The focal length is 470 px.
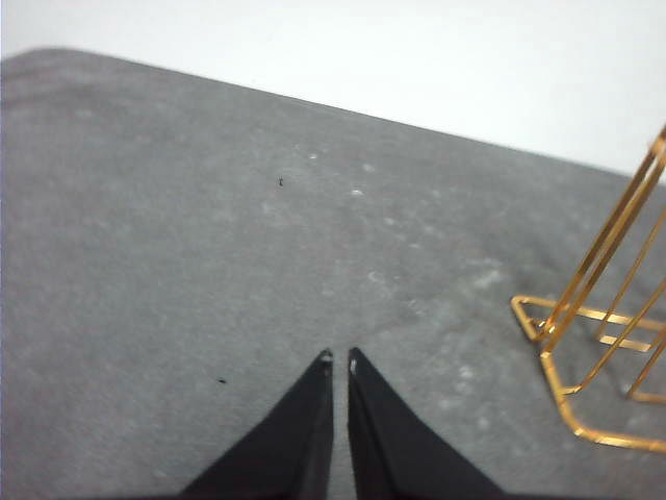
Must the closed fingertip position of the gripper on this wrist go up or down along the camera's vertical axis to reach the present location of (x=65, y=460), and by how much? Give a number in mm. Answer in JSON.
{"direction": "down", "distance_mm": 61}

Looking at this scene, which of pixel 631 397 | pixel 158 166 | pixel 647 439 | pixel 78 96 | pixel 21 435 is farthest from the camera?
pixel 78 96

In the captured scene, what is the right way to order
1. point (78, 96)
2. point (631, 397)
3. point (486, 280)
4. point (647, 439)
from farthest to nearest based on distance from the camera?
point (78, 96), point (486, 280), point (631, 397), point (647, 439)

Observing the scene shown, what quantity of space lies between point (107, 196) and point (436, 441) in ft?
1.19

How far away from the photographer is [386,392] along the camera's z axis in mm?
98

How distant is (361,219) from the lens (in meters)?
0.44

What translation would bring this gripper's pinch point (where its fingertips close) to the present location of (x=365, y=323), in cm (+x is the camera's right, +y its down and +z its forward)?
(1.6, 2.0, 19.7)

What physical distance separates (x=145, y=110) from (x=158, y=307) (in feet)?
1.07

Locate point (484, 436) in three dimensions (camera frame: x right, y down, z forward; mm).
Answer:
(81, 105, 267)

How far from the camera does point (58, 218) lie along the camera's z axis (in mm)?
338

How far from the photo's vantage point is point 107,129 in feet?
1.55

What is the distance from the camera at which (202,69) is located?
2.215 feet

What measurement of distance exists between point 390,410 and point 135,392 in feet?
0.63

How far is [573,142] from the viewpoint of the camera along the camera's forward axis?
2.368ft

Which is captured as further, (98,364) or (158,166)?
(158,166)

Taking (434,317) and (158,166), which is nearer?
(434,317)

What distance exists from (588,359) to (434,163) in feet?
1.09

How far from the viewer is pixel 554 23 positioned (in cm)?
63.0

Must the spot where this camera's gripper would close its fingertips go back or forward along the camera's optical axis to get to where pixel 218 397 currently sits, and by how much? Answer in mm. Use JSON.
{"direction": "forward", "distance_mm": 125}

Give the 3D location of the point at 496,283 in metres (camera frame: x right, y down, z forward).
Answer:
(0.133, 0.028, 0.403)

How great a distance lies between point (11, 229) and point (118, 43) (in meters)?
0.45

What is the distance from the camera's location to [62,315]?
0.27 m

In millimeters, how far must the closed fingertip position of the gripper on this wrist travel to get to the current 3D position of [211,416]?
143

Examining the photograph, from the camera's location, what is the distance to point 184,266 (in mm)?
327

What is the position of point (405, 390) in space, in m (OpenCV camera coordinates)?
(0.038, 0.083, 0.281)

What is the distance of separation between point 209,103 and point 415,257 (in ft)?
1.16

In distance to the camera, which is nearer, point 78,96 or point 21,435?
point 21,435
